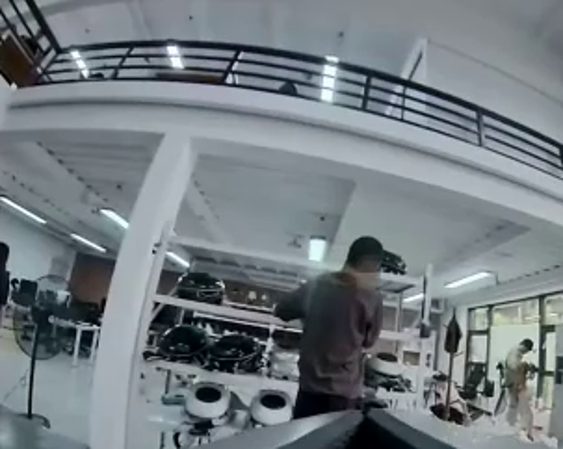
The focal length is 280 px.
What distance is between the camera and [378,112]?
253.6cm

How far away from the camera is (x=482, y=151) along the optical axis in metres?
2.01

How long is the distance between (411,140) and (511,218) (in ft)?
3.93

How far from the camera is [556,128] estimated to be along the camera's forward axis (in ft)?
8.48

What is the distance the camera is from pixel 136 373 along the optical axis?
5.763 ft

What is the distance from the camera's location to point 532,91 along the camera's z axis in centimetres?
282.8

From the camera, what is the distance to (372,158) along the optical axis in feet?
6.87

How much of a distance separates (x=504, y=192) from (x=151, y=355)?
3024 millimetres

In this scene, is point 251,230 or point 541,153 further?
point 251,230

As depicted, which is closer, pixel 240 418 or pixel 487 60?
pixel 240 418

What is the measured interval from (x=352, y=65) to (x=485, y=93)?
175.9 centimetres

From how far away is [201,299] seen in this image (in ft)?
6.74

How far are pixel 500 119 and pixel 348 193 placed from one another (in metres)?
1.94

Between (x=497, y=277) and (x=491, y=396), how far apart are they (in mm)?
2734

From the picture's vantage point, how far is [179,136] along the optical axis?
2270mm

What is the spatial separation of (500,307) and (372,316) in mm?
5347

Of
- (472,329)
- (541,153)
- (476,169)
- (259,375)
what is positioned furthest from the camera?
(472,329)

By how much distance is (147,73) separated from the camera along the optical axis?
2938 millimetres

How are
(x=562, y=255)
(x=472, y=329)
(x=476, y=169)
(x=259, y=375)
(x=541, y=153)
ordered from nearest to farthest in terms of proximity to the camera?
(x=259, y=375), (x=476, y=169), (x=541, y=153), (x=562, y=255), (x=472, y=329)

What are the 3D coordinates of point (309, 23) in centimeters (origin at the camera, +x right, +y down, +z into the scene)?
(31.2, -374.7, 480.9)

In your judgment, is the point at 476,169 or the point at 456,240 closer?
the point at 476,169

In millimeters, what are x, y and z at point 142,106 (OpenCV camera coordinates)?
(-1230, -1020, 2425)

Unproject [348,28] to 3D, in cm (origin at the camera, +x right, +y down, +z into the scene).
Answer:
(100.5, -363.0, 465.0)
